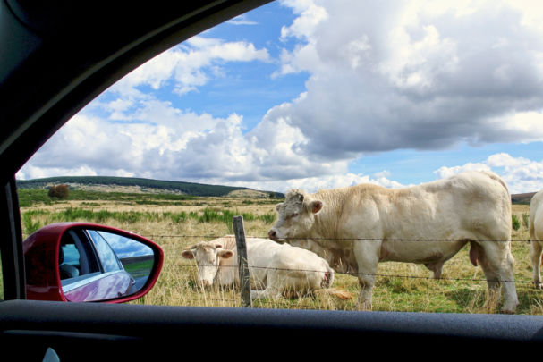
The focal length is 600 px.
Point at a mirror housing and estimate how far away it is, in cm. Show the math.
Location: (89, 264)
Endpoints: (24, 260), (160, 265)
Apparent size = sqrt((160 - 24)^2 + (265 - 260)^2) = 136 px
Actual size: about 22.0 cm
Distance = focal length * actual size / apparent size = 600 * 22.0 / 136 = 97.1 cm
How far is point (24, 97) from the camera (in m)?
0.757
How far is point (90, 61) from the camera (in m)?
0.772
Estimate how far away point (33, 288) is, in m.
0.867
